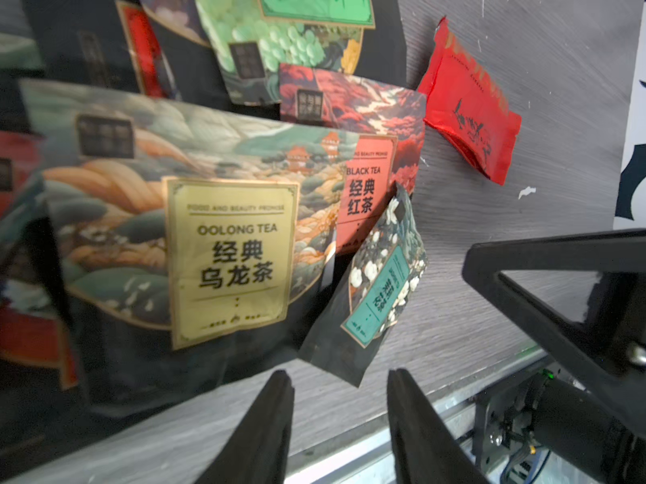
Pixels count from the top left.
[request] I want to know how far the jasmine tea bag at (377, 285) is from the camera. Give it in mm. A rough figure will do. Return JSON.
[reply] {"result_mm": 128}
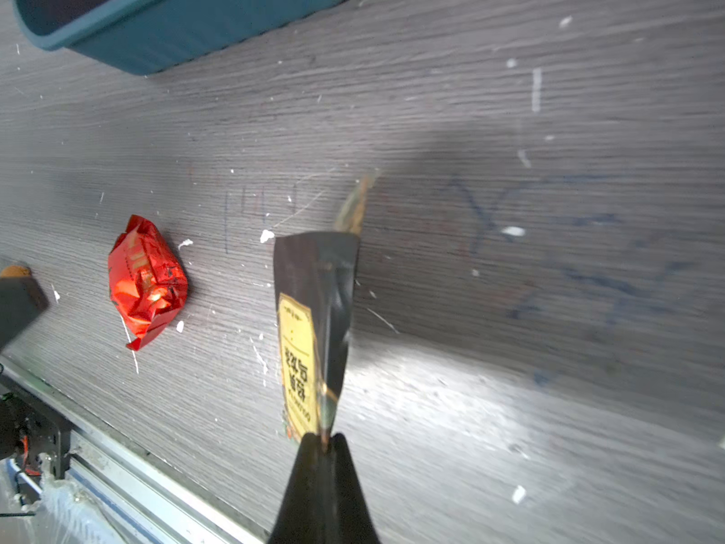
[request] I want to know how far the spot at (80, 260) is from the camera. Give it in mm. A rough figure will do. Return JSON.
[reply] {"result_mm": 281}
